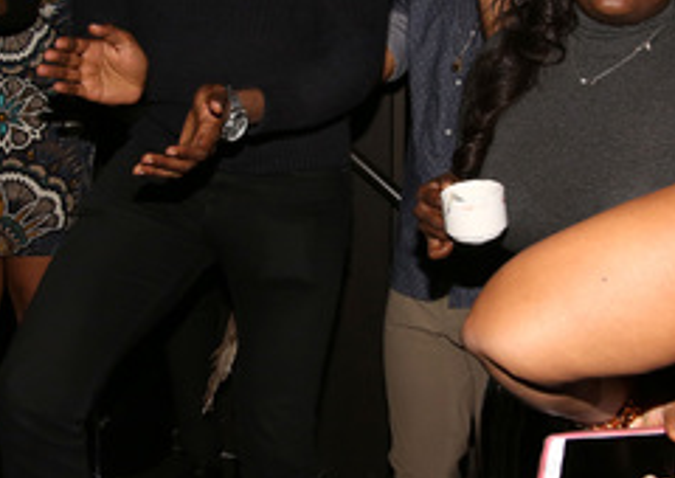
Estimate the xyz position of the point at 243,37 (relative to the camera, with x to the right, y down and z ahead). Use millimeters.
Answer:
(-193, -412, 2190)

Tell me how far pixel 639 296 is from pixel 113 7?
1649 mm

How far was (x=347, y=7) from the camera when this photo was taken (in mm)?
2218

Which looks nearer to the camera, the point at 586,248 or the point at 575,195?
the point at 586,248

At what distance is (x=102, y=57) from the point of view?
2109 mm

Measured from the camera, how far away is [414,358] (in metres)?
2.46

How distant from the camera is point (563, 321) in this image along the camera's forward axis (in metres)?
0.96

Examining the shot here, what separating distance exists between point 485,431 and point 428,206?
72 cm

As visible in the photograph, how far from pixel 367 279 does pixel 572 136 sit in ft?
4.51

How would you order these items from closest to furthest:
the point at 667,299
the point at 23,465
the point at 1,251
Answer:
the point at 667,299 → the point at 23,465 → the point at 1,251

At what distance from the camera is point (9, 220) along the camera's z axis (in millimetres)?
2700

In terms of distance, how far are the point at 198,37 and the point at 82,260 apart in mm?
503

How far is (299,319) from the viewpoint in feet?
7.35

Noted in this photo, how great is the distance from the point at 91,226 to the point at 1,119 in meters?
0.62

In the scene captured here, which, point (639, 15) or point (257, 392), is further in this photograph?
point (257, 392)

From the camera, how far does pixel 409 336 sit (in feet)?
8.07

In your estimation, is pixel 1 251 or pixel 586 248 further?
pixel 1 251

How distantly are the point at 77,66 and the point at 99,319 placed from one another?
490mm

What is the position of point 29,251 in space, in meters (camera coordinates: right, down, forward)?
(-0.76, 0.03, 2.71)

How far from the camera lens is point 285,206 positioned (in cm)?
222

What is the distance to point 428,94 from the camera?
7.75 ft

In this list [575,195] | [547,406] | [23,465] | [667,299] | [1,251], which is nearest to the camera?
[667,299]

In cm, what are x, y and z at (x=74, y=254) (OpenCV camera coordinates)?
(-52, 3, 216)
